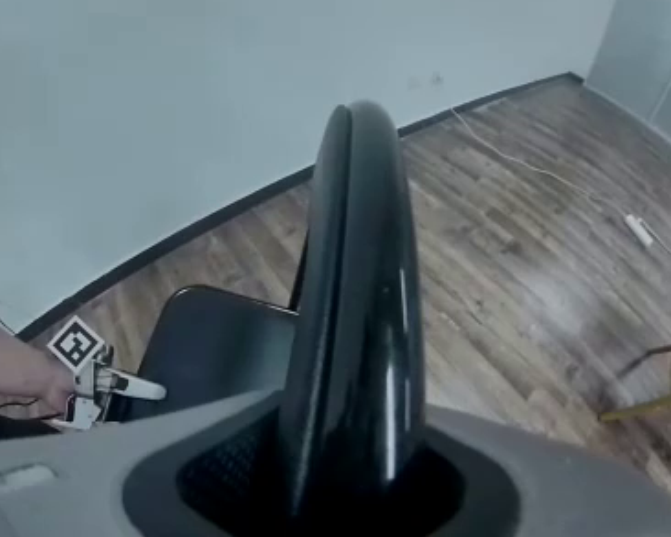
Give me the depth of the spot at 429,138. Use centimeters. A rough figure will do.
Roughly 161 centimeters.

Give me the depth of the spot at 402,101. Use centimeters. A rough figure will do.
Roughly 139 centimeters.

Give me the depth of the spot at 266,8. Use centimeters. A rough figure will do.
Roughly 69 centimeters.

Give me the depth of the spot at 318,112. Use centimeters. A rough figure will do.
Roughly 114 centimeters.

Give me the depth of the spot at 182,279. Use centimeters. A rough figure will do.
Roughly 106 centimeters.

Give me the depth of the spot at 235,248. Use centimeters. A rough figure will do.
Roughly 115 centimeters.

